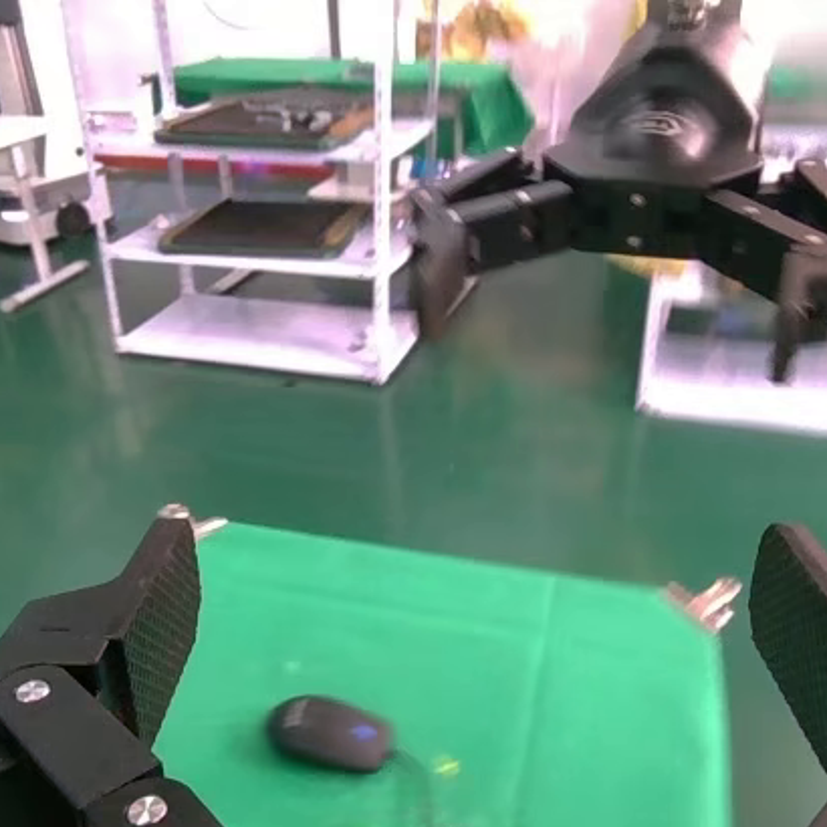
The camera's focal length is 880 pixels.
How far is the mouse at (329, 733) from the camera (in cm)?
66.3
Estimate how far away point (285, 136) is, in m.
2.229
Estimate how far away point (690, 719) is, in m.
0.701
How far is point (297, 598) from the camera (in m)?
0.818
